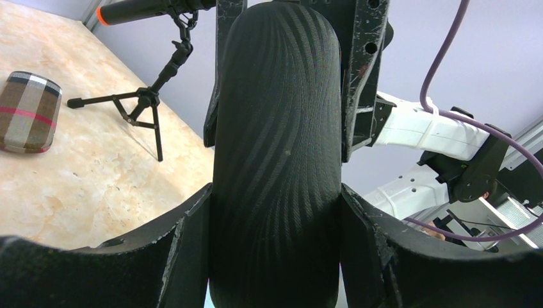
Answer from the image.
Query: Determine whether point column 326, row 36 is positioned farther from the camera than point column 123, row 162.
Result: Nope
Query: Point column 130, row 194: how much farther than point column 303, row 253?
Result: Roughly 0.295 meters
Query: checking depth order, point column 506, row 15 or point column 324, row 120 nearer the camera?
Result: Point column 324, row 120
